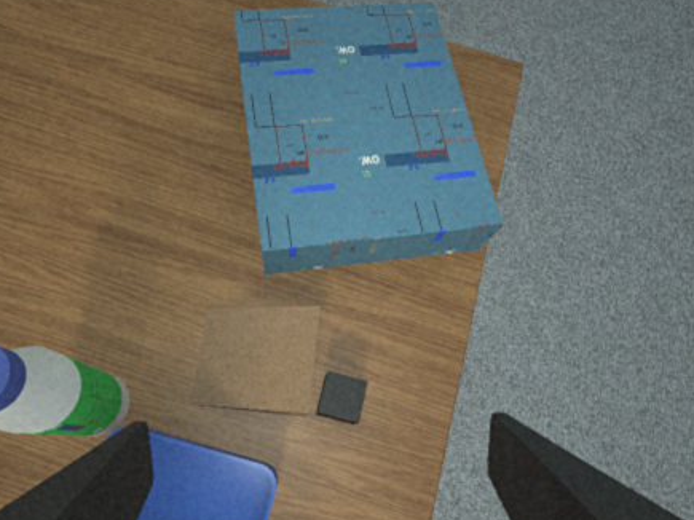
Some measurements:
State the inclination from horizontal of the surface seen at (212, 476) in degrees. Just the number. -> 0
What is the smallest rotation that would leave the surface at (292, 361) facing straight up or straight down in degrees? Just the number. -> 26
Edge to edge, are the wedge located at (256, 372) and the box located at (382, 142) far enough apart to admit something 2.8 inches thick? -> nope
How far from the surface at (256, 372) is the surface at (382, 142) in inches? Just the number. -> 7.9
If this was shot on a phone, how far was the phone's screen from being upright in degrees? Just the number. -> 66
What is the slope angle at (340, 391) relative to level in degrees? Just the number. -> 0
